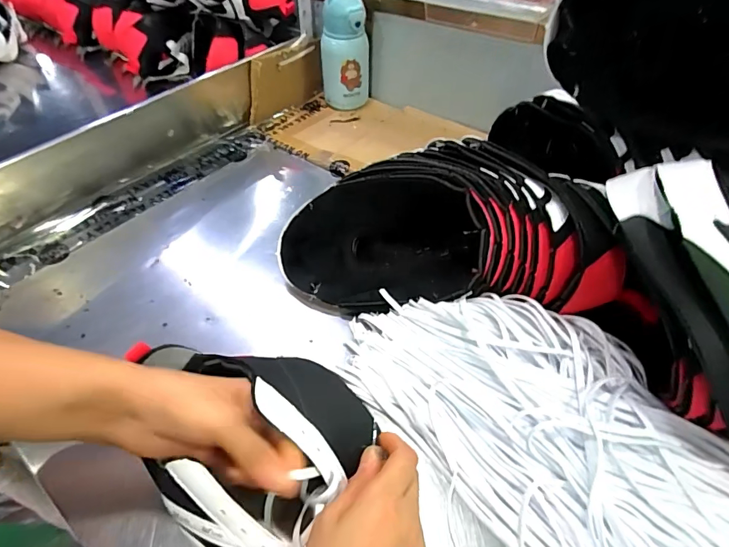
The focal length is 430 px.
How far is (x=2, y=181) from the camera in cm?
50.5

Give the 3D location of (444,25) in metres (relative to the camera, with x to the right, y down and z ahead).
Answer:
(0.127, -0.393, 0.674)

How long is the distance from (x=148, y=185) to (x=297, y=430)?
501 mm

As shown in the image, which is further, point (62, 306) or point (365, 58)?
point (365, 58)

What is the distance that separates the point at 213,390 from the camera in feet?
0.93

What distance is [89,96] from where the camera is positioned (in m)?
1.12

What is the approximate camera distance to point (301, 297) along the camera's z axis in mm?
482

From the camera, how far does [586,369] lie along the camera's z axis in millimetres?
366

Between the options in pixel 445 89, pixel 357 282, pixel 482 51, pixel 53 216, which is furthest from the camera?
pixel 445 89

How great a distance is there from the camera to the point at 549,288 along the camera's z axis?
39.9 centimetres

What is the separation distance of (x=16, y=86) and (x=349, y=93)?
0.86m

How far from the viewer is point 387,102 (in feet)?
2.78

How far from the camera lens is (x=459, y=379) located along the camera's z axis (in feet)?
1.26

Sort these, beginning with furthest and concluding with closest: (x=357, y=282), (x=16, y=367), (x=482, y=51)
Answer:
(x=482, y=51) > (x=357, y=282) > (x=16, y=367)

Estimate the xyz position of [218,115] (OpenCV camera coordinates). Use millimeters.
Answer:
(-248, -270, 724)

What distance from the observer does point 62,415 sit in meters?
0.27

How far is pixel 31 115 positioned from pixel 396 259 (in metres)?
1.15

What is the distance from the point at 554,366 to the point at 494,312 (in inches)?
2.79

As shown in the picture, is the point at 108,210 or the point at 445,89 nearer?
the point at 108,210

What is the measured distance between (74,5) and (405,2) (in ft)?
2.65

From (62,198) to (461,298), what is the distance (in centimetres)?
54.6

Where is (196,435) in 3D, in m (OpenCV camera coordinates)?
(-0.106, 0.102, 0.268)

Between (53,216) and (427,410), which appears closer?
(427,410)
